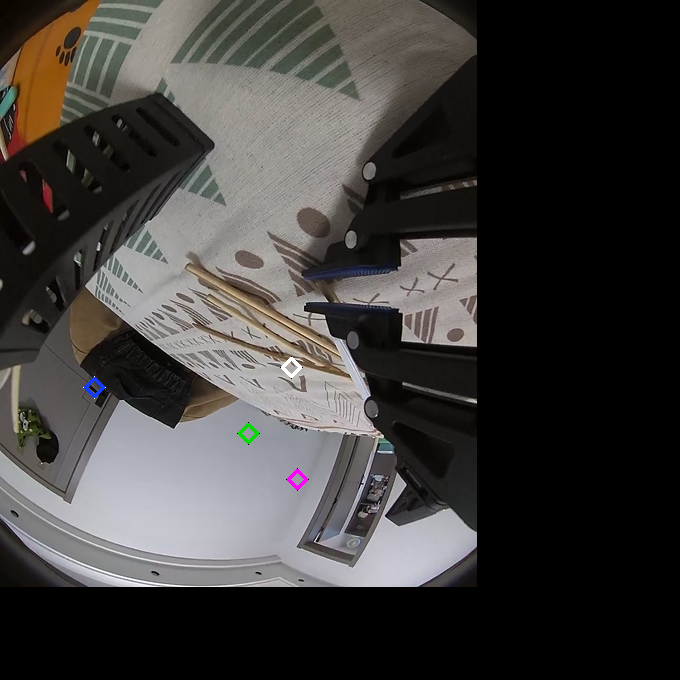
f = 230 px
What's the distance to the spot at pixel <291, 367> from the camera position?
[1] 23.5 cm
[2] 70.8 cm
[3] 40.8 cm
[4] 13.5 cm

[1]

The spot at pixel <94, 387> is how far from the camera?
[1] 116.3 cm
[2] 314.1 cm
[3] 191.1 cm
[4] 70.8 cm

[1]

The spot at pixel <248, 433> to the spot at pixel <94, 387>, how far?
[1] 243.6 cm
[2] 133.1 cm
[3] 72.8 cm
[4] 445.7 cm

[2]

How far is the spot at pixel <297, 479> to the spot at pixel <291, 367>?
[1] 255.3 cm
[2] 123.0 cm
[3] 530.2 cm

[1]

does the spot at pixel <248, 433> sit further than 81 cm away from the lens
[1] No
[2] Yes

[2]

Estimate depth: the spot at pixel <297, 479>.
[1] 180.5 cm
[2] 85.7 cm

[1]

